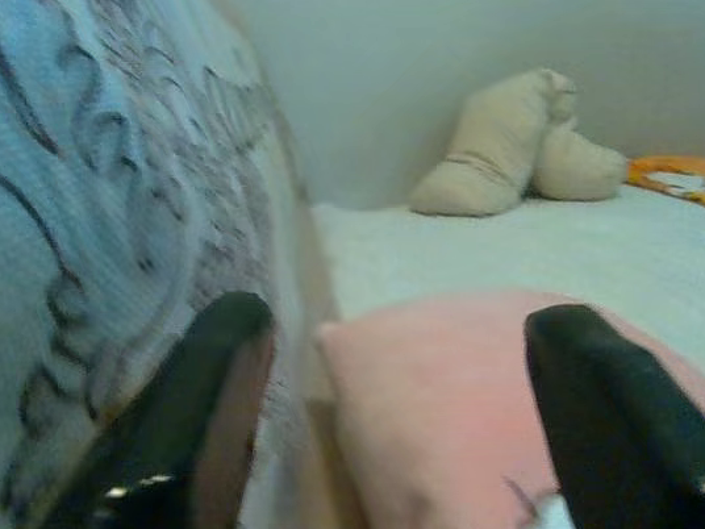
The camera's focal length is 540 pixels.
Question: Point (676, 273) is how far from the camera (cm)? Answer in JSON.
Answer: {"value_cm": 76.0}

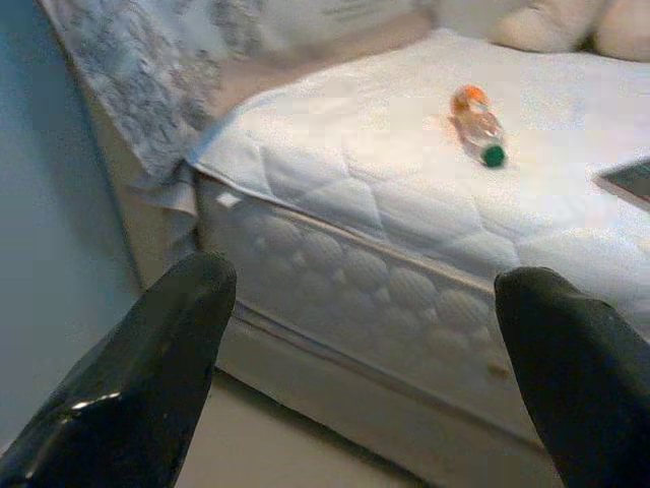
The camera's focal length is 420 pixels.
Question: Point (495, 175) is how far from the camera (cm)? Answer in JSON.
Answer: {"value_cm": 54.8}

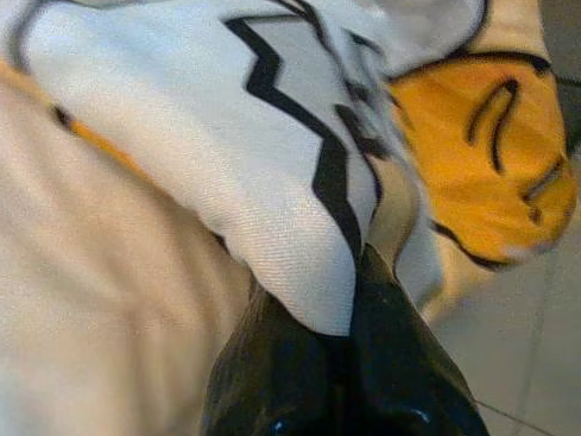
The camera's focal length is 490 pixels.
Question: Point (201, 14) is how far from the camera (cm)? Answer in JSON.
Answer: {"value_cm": 10.3}

